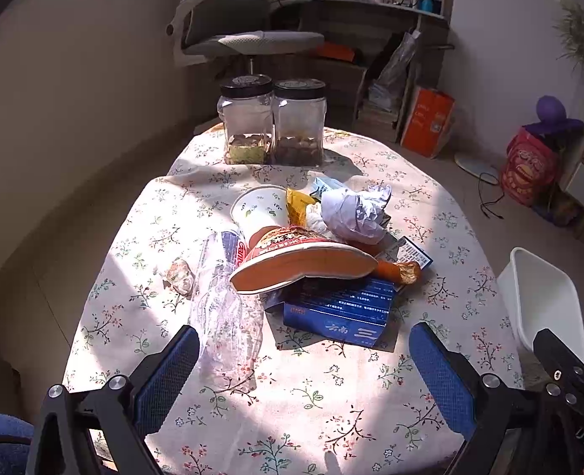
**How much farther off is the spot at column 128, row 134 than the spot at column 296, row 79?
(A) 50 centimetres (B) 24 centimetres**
A

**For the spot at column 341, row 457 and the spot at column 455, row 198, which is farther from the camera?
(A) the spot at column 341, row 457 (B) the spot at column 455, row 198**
B

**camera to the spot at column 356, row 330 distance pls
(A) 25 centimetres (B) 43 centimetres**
A

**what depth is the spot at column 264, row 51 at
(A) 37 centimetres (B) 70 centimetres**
B

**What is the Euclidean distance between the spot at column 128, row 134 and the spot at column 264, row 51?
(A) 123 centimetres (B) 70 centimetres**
B

